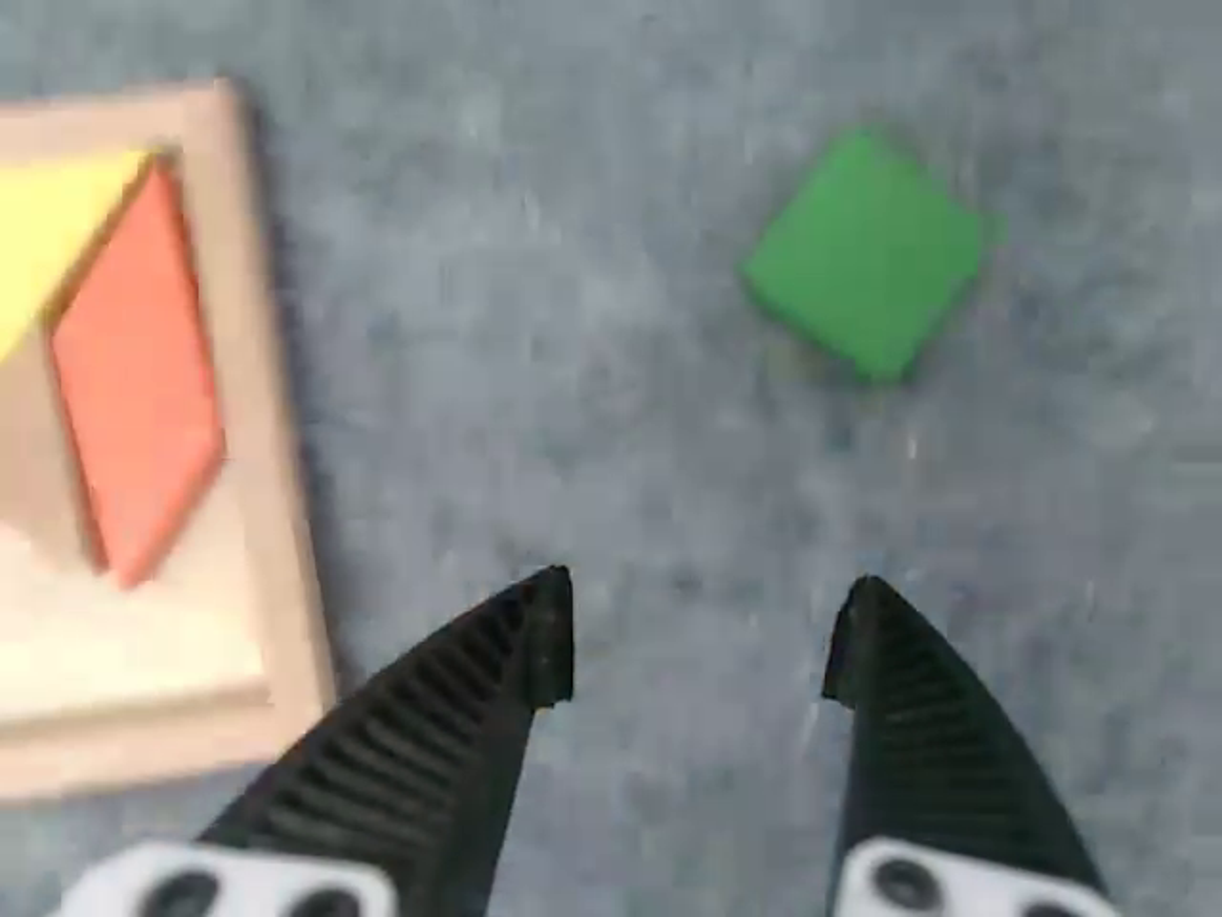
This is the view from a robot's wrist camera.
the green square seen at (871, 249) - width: 4 centimeters
